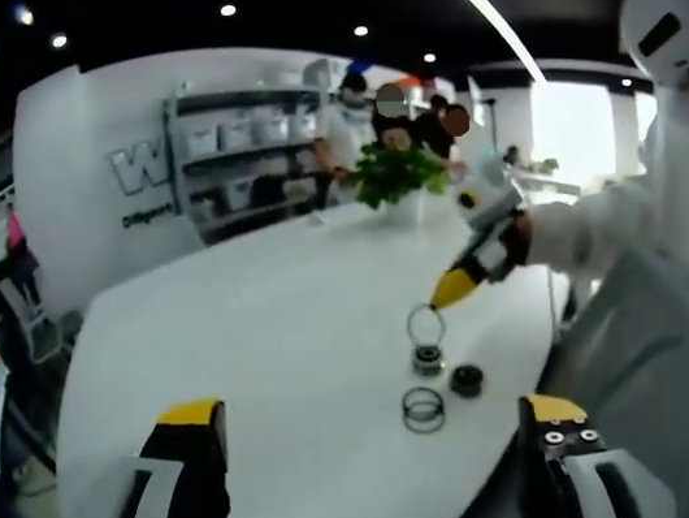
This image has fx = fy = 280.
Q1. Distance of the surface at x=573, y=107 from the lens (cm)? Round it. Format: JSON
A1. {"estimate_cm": 294}

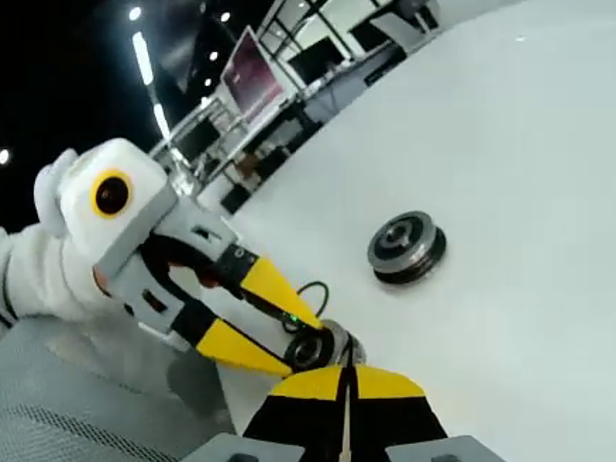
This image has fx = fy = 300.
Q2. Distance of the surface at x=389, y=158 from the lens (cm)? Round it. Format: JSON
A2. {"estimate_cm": 30}

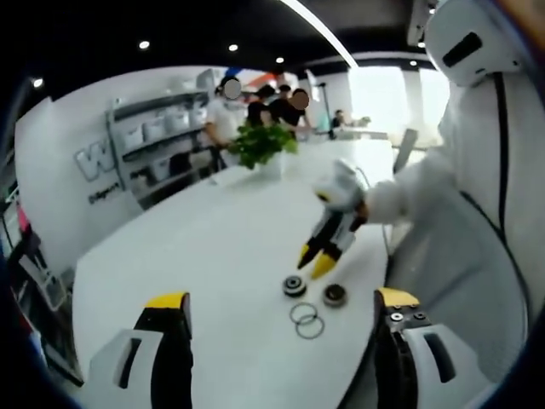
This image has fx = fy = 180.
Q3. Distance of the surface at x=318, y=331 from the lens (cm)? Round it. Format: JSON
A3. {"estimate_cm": 23}

